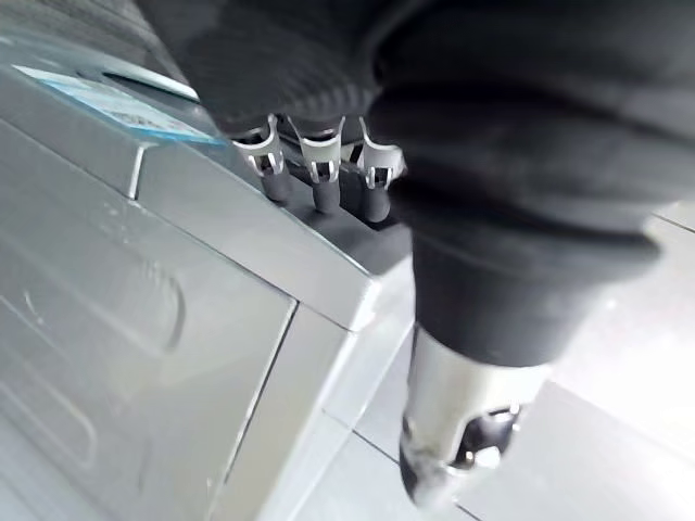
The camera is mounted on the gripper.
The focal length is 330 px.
Point (x=489, y=339) lies at roughly 6.5 cm from the camera.
From the lens, point (x=79, y=346) is about 17.7 cm away.
Point (x=438, y=483) has a depth from the camera of 12.3 cm.
